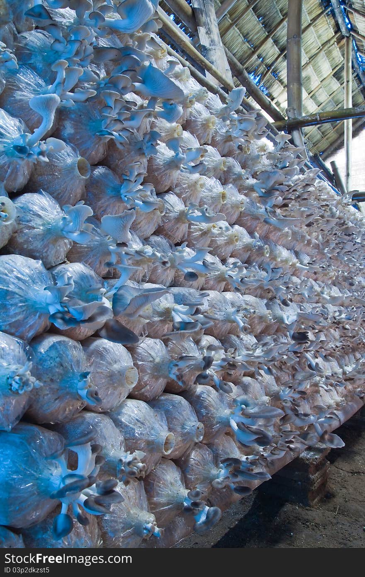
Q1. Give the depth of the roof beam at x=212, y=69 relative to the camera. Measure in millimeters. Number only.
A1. 3488

